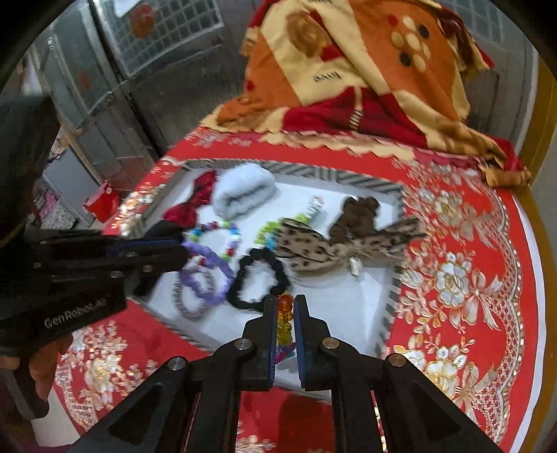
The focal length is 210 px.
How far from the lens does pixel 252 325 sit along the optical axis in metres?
0.09

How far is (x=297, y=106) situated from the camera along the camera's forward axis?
0.38 metres

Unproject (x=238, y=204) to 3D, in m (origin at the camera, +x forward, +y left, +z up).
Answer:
(0.256, 0.051, 0.052)

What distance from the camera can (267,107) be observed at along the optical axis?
39.4cm

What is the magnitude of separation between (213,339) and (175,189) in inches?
9.74

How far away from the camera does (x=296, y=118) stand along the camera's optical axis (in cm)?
35.5

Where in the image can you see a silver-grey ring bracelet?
(190, 301)

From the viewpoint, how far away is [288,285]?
0.663ft

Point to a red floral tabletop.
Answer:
(463, 279)

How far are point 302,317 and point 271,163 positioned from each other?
22.3 centimetres

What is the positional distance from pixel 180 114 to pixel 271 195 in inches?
34.52

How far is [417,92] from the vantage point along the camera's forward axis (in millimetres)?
276

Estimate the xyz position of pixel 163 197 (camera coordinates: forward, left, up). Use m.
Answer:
(0.296, 0.184, 0.078)

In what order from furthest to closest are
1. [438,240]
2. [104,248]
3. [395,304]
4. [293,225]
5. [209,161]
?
[209,161] > [438,240] > [293,225] > [395,304] > [104,248]

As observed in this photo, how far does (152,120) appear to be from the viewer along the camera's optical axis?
0.85 metres

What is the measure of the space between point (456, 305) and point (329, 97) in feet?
1.39

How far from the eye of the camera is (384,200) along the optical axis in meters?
0.24

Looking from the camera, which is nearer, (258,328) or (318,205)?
(258,328)

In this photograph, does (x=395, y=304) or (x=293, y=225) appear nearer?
(x=395, y=304)
